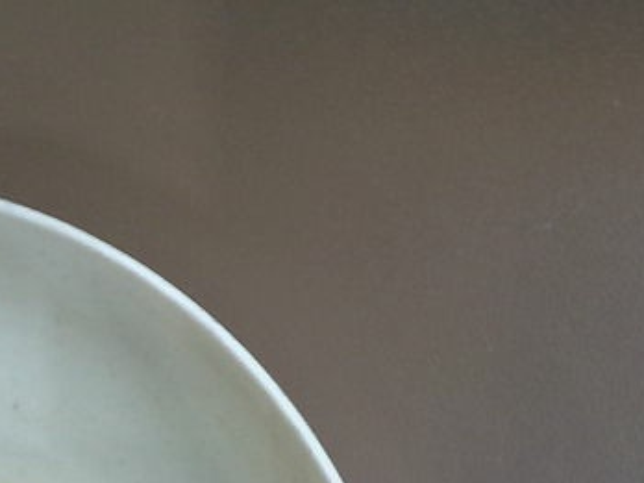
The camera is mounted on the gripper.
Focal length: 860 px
Query: Estimate the distance between the camera and the spot at pixel [97, 208]. Give it in cm. Digits only.
Result: 17.6
Query: Distance between the spot at pixel [4, 8] and the spot at pixel [628, 176] please
Give it in cm. Digits only.
Result: 13.0
Query: The spot at pixel [8, 123] — depth? Give it in cm. Digits only.
Result: 17.8
